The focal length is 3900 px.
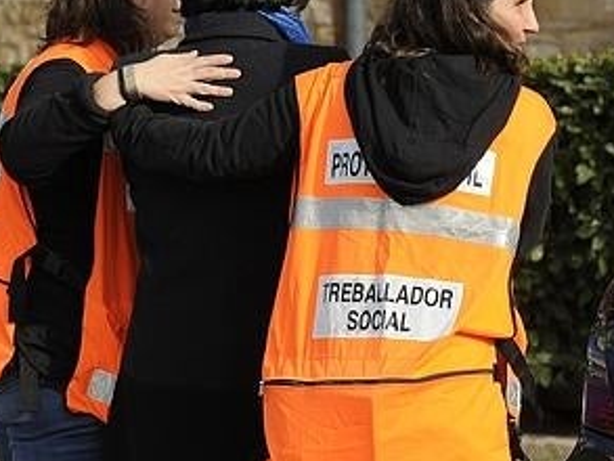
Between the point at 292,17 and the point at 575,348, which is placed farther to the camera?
the point at 575,348

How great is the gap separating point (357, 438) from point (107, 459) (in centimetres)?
128

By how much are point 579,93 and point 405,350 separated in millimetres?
7168

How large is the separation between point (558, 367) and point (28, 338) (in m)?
6.40

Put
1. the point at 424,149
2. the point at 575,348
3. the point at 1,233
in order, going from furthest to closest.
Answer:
the point at 575,348 → the point at 1,233 → the point at 424,149

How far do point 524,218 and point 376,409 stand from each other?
429mm

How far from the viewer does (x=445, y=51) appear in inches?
238

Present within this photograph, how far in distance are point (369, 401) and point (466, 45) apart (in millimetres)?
581

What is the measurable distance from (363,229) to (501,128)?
265 millimetres

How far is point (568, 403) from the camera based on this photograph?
13.7m

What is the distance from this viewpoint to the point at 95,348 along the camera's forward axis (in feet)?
22.3

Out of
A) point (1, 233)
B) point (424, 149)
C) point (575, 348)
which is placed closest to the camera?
point (424, 149)

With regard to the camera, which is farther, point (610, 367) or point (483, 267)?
point (610, 367)

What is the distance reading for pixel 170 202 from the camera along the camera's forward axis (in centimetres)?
639

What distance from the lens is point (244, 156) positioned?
616 cm

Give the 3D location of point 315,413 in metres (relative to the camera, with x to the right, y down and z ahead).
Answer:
(0.01, 0.28, 5.95)

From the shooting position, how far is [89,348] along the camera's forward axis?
682 cm

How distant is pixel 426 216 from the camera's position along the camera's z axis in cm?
591

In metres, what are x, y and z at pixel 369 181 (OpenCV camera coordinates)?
(0.10, -0.08, 5.95)

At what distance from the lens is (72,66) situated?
712 cm

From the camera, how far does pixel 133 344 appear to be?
647 cm

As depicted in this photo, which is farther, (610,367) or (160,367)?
(610,367)

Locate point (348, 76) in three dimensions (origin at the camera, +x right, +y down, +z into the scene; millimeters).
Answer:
(66, -241, 6113)
